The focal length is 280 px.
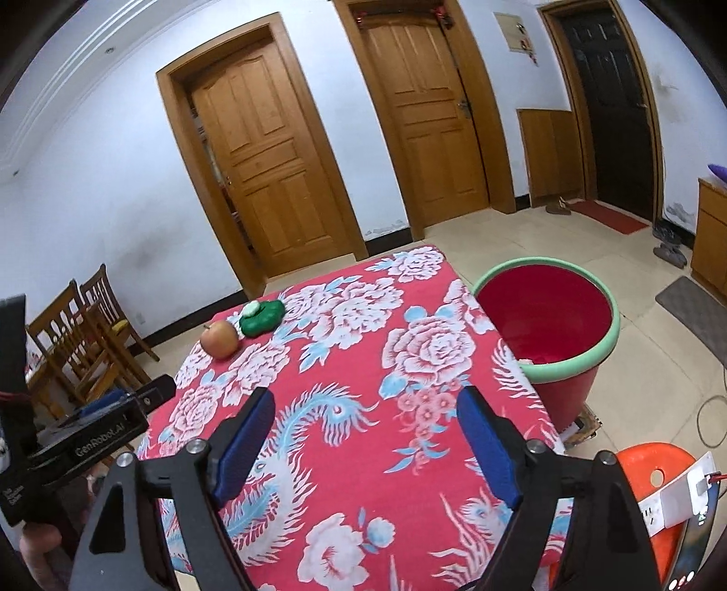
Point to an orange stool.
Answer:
(654, 464)

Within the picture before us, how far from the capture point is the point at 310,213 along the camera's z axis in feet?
6.703

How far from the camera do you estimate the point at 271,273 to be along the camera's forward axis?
2323 millimetres

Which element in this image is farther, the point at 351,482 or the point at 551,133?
the point at 551,133

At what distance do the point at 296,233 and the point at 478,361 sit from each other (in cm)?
209.5

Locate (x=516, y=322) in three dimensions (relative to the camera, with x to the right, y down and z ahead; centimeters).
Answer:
(29.1, 1.2, 47.8)

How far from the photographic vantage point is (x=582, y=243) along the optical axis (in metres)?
1.361

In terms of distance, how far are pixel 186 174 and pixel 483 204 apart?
243.8 cm

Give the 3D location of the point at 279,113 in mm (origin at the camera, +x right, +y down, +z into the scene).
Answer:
(-621, -1478, 1579)

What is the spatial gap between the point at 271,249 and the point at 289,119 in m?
1.081

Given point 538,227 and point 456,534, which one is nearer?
point 456,534

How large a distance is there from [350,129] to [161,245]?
1621mm

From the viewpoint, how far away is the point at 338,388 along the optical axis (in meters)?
0.316

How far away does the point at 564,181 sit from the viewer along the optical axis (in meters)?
1.868

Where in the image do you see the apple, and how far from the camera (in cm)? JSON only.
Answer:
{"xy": [221, 339], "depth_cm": 42.2}

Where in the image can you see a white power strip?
[676,500]

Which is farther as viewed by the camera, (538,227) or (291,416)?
(538,227)

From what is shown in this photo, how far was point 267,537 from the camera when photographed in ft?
0.589

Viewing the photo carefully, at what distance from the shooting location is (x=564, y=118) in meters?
1.508

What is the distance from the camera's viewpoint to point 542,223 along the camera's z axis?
68.10 inches
